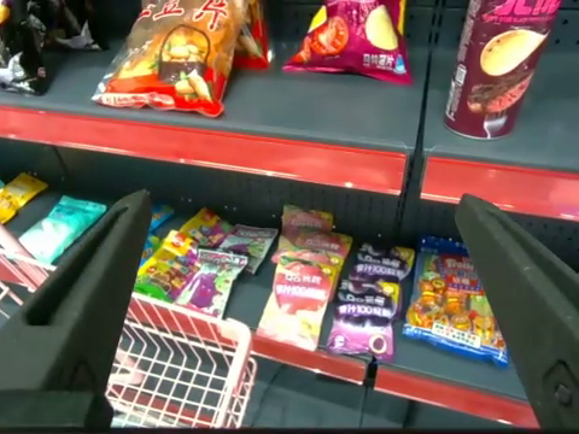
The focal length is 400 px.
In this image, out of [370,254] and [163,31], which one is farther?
[370,254]

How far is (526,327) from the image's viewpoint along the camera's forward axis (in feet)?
0.30

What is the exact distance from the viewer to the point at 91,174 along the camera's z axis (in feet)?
3.19

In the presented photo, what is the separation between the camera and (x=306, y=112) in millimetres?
435

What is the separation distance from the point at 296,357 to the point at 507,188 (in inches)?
17.92

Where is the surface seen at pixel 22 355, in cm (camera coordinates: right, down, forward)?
(-5.0, 2.6, 7.0)

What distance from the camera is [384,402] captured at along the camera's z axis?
97.2 centimetres

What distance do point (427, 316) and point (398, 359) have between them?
88 millimetres

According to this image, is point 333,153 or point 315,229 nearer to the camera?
point 333,153

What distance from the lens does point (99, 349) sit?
0.09 metres

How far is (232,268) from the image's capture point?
2.510ft

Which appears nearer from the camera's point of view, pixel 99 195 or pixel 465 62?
pixel 465 62

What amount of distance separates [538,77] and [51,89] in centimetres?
63.5

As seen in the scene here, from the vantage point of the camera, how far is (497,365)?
624 millimetres

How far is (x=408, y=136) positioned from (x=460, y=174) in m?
0.06

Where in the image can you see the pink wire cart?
(193, 362)

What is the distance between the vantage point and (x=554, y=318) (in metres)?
0.08

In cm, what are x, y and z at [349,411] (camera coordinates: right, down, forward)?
(14.8, 48.1, 95.7)
